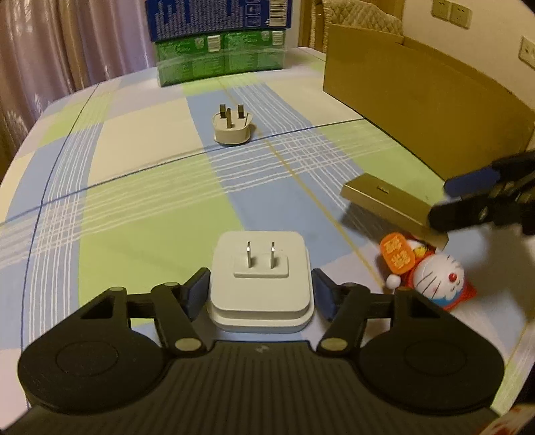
Input: The white adapter seen at 260,280 less wide than 2 cm? Answer yes or no.
Output: no
Input: Say which is nearer to the lens: the white adapter seen at 260,280 or the cardboard box seen at 457,119.
Output: It's the white adapter.
